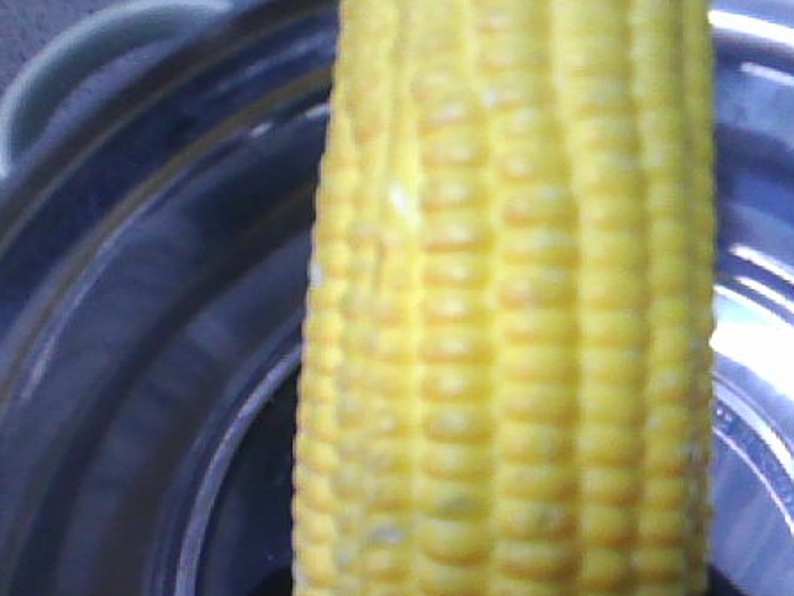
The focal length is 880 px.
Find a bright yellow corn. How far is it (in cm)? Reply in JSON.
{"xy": [505, 409], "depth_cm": 7.9}
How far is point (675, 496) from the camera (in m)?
0.085
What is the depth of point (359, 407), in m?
0.083
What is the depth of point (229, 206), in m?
0.188
